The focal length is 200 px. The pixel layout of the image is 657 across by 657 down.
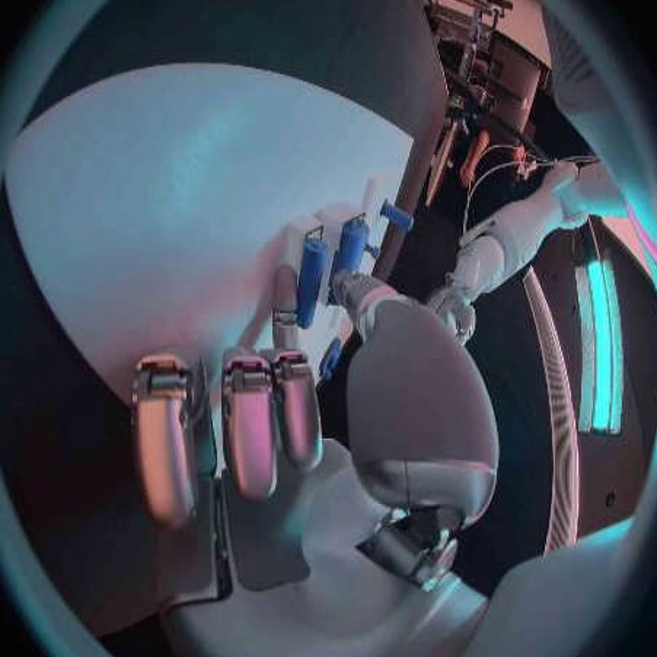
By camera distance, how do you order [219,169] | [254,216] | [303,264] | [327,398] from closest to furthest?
[219,169] < [254,216] < [303,264] < [327,398]

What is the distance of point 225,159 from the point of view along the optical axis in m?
0.060

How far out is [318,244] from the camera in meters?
0.116

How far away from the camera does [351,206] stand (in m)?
0.167

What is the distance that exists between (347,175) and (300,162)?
59 millimetres

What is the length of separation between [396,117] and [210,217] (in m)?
0.218

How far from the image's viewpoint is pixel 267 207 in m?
0.092

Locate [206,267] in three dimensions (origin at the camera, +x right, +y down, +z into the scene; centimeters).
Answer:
(-5.6, -2.2, 7.7)

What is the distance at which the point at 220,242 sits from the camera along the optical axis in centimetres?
7.8

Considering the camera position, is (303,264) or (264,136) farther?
(303,264)

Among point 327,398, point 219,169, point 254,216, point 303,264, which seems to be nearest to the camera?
point 219,169

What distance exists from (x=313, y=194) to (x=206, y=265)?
7.9cm

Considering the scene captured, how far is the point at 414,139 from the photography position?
0.805 ft

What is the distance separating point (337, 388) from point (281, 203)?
49.1 cm

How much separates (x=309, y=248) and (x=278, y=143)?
0.051 meters

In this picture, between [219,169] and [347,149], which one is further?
[347,149]

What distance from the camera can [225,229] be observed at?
7.7 cm

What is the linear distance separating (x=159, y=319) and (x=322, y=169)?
0.381 ft

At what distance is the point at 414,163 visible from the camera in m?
0.312

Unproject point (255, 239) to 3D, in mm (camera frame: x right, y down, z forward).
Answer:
(-39, -38, 95)

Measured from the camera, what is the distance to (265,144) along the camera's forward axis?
0.071 metres

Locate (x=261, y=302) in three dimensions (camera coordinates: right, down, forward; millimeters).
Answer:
(-45, -14, 125)

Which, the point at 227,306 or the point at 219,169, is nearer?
the point at 219,169
